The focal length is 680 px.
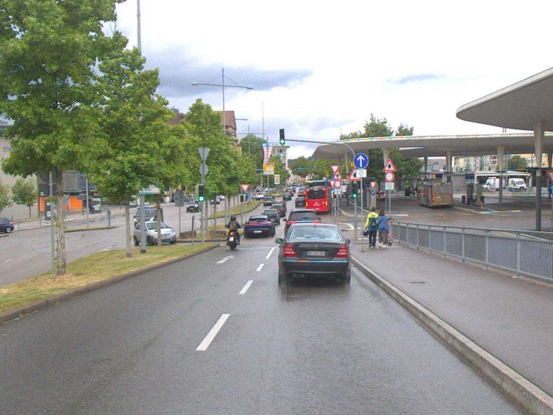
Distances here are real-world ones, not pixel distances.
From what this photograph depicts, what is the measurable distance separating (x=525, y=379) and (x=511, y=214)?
6177 centimetres

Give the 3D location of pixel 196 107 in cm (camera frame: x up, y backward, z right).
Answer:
(600, -4345, -504)

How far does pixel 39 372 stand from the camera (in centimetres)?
678

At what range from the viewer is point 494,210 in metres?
73.1

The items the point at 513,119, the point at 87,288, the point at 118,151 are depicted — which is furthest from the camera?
the point at 513,119

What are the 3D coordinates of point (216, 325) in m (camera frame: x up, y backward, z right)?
(-1.59, -9.67, -0.85)

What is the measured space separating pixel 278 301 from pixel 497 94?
980 inches

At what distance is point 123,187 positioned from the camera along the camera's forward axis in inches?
1000

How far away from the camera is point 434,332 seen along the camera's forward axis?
364 inches

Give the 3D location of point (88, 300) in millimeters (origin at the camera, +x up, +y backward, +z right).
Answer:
(-1620, -12666, -3424)

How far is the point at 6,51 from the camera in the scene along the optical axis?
1460 cm

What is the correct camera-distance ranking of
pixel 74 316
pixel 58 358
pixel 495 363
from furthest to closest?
pixel 74 316
pixel 58 358
pixel 495 363

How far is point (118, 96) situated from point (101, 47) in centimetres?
996

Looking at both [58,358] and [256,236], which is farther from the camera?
[256,236]

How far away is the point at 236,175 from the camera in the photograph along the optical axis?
53.0 meters

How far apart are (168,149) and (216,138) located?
40.2 feet

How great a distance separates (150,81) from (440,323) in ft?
59.7

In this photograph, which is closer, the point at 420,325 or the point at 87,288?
the point at 420,325

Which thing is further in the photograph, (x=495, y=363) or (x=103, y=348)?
(x=103, y=348)

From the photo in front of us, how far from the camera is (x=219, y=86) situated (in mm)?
61963

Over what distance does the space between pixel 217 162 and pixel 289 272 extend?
31.2 metres

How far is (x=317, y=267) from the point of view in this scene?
14737mm

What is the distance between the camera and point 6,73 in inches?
611
